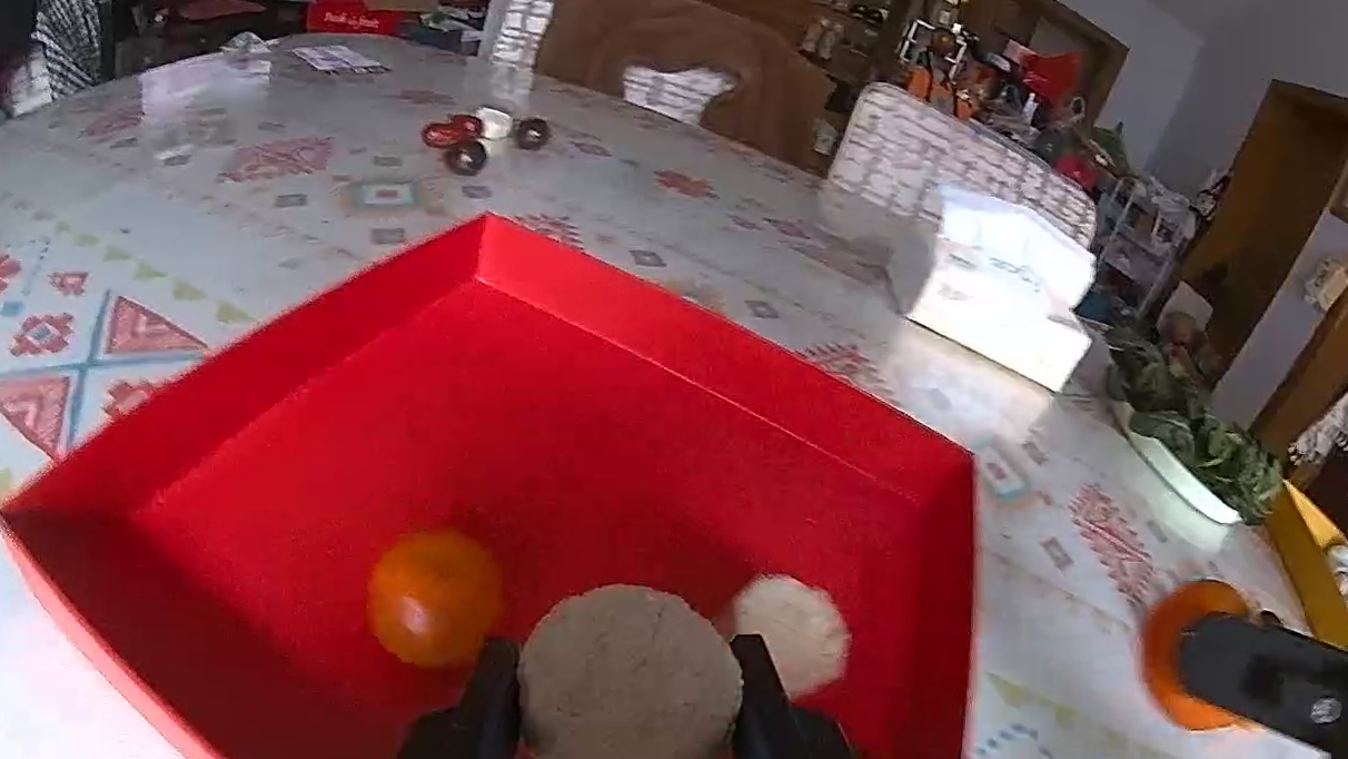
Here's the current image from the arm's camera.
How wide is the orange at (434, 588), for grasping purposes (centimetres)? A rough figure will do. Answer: 3
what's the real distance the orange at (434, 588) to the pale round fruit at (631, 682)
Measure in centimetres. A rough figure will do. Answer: 6
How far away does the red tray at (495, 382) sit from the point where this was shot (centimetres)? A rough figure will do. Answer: 25
